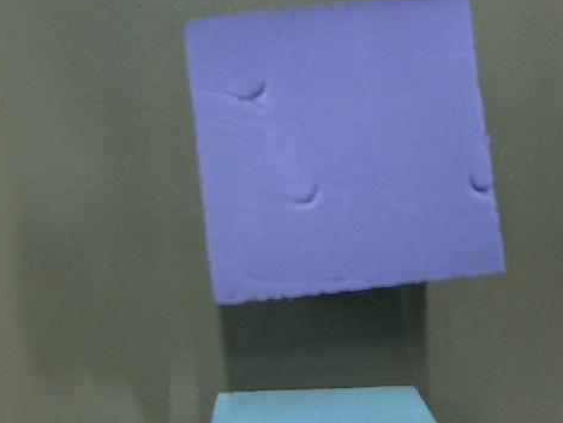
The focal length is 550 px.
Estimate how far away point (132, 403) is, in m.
0.175
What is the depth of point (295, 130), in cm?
11.7
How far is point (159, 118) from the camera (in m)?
0.177
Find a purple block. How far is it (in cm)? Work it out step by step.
Position in the image: (343, 141)
Endpoints: (200, 162), (486, 131)
Apparent size = √((486 − 200)² + (162 − 131)²) = 288 px
Physical size ≈ 6.0 cm
Depth = focal length × physical size ÷ apparent size = 550 × 6.0 ÷ 288 = 11.5 cm
